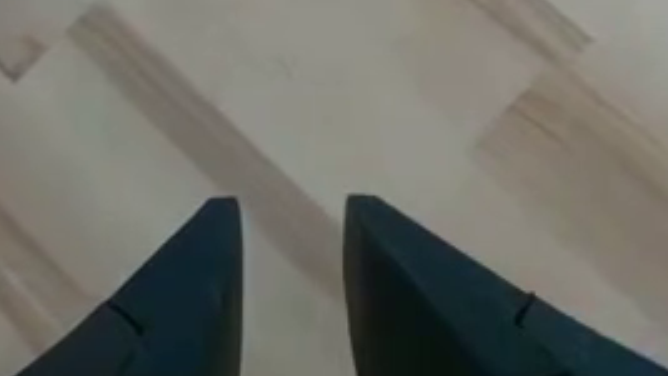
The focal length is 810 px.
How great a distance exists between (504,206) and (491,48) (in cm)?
5.2

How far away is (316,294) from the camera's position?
265mm

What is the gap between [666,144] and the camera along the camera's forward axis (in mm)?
269

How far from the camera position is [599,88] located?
271 millimetres

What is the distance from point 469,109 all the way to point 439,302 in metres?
0.198

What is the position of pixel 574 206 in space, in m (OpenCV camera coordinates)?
(0.073, 0.005, 0.267)

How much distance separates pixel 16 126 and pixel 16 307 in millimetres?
62

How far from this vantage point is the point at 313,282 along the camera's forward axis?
26.6cm

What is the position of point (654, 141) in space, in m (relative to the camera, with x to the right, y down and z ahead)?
(0.099, -0.015, 0.269)

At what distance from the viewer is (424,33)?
27.4cm

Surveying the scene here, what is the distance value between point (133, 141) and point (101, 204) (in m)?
0.024

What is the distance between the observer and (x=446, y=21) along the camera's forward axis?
275mm

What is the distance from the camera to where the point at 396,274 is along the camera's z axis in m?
0.087

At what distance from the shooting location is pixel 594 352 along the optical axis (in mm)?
72

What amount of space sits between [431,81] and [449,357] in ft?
0.670

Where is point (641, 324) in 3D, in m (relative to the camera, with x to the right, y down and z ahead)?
(0.091, 0.040, 0.263)

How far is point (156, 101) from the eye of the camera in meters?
0.274

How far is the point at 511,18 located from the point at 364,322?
196mm
